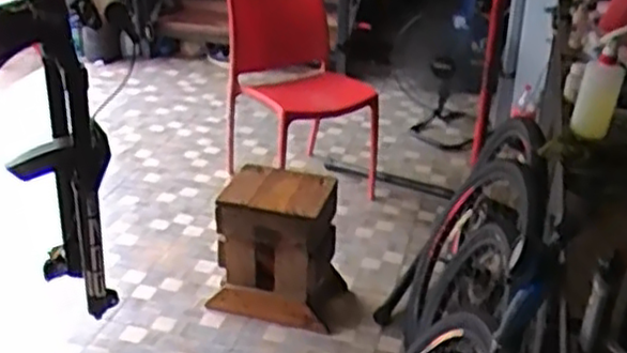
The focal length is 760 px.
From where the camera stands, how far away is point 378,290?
2591mm

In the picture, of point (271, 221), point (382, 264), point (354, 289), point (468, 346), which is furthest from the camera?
point (382, 264)

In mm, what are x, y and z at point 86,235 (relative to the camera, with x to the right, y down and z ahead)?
(-471, 123, 1567)

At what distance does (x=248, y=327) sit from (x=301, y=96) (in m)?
1.042

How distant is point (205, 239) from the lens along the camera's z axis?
2.761 metres

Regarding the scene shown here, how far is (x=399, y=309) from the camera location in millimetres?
2408

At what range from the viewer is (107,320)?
2336 mm

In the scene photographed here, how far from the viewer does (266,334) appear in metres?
2.271

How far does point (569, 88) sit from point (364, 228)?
129.1 cm

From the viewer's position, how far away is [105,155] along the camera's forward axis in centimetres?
150.1

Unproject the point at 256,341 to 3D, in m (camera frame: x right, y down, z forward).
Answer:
(-0.169, 0.487, 2.244)

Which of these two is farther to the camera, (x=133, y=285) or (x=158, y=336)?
(x=133, y=285)

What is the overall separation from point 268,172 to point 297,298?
1.304 feet

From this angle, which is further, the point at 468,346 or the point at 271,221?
the point at 271,221

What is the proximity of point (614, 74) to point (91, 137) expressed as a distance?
1019 mm

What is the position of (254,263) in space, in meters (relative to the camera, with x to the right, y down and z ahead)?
(-0.177, 0.260, 2.269)

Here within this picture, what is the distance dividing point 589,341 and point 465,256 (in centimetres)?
99.0

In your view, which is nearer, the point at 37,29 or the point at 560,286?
the point at 560,286

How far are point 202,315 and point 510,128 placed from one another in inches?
43.45

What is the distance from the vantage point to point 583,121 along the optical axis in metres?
1.504

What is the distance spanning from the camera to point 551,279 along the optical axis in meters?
1.079

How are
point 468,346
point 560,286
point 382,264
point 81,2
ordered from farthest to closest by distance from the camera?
point 382,264 → point 468,346 → point 81,2 → point 560,286

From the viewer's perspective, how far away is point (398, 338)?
2.287m
